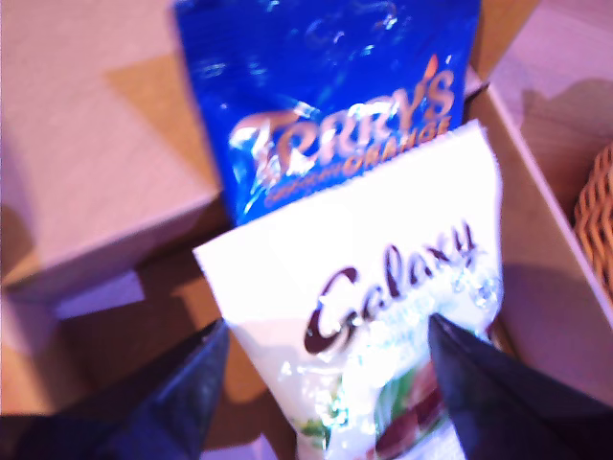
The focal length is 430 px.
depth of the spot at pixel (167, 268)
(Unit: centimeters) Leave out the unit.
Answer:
19.0
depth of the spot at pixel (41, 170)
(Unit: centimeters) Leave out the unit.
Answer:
13.0
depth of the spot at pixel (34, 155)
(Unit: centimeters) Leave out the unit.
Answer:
13.0
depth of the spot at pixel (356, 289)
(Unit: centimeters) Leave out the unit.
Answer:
14.0
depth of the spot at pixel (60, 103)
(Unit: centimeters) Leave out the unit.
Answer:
13.6
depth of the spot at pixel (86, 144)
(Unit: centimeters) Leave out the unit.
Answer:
13.5
